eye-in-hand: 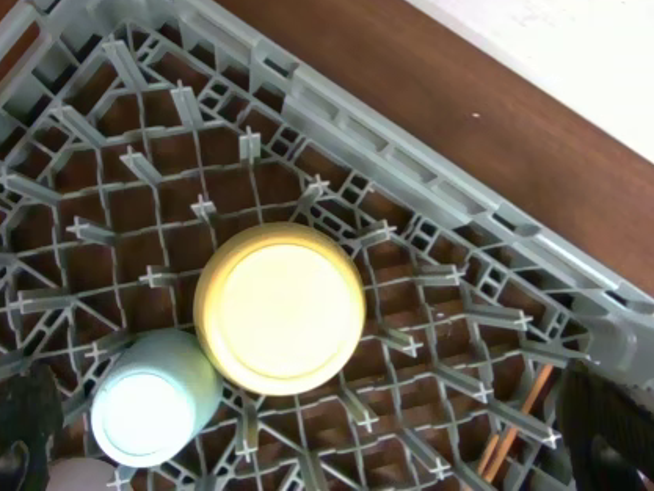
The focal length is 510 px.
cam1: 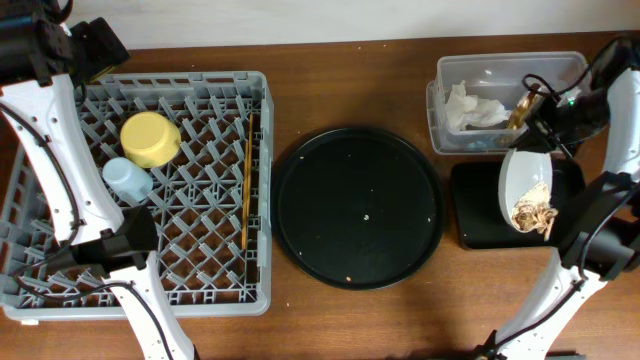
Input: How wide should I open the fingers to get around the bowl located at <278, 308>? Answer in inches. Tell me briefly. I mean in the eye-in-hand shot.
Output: To grasp the bowl located at <278, 308>, the gripper must open about 4.2 inches.
